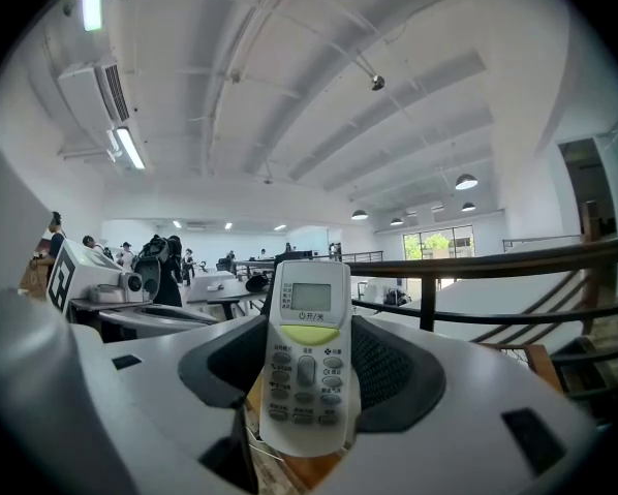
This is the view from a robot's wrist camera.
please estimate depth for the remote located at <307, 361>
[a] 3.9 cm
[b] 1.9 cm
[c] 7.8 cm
[c] 7.8 cm
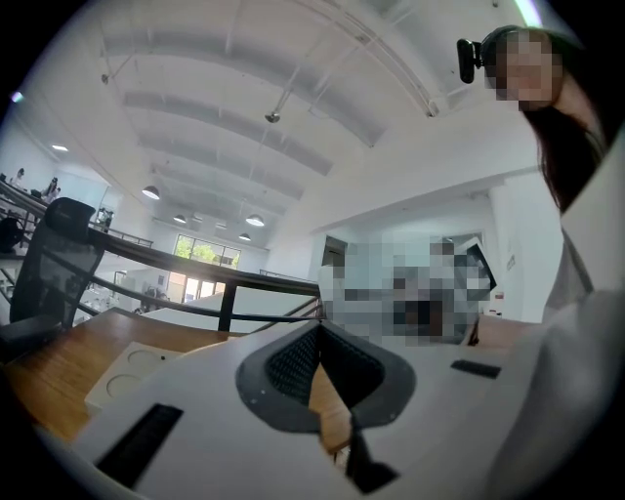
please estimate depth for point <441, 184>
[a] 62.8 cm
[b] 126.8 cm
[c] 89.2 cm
[b] 126.8 cm
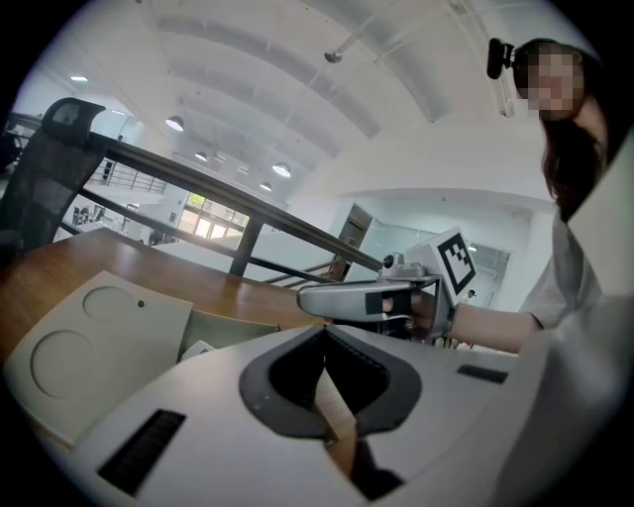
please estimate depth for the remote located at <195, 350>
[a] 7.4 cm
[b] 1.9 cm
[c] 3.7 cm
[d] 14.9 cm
[d] 14.9 cm
